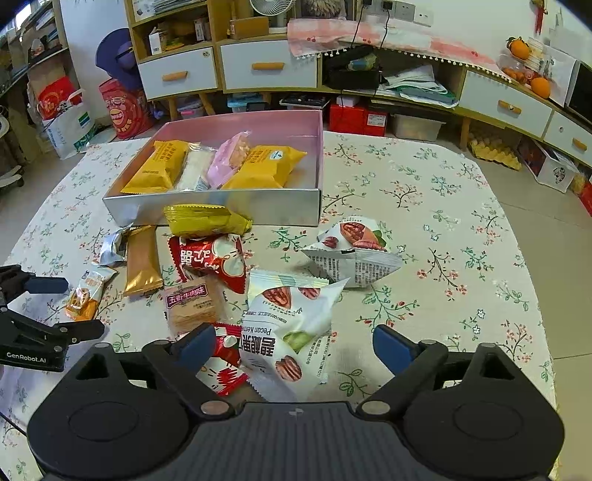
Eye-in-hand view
Given the spot at <242, 192> and the spot at <125, 83>, the farther one from the lens is the spot at <125, 83>.
From where the picture was taken, the spot at <332, 467> is about 3.9 centimetres away.
Straight-line distance, the spot at <242, 192> to the spot at <332, 467>: 23.1 centimetres.
The additional distance from the camera to the spot at <450, 125>, beyond the spot at <433, 186>, is 67.1 centimetres.
Measured from the camera, the spot at <338, 262> is 20.9 centimetres away.
